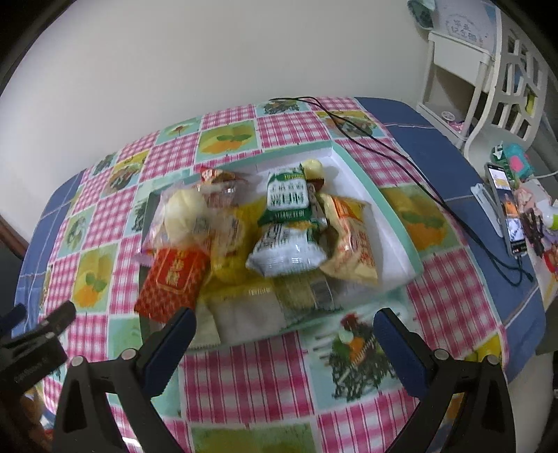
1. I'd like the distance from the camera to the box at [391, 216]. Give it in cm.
22.2 cm
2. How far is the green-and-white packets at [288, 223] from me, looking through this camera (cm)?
20.3 cm
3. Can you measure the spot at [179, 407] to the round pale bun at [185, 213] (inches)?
7.6 in
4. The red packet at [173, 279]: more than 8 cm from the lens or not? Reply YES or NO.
YES
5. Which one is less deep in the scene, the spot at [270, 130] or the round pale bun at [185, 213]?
the round pale bun at [185, 213]
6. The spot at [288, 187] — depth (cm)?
21.1 cm
